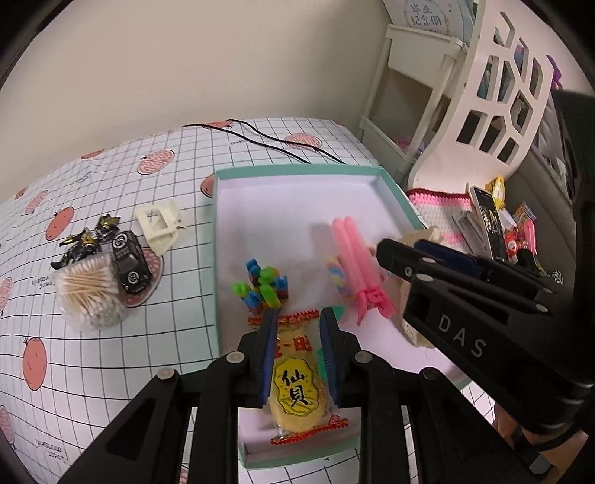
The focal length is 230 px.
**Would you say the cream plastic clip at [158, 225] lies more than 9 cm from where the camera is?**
yes

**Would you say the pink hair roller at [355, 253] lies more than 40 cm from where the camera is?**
no

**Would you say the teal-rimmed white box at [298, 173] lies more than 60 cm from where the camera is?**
no

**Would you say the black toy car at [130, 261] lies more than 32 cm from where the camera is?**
no

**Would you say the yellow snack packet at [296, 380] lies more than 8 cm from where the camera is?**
yes

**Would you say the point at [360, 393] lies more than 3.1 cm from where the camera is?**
yes

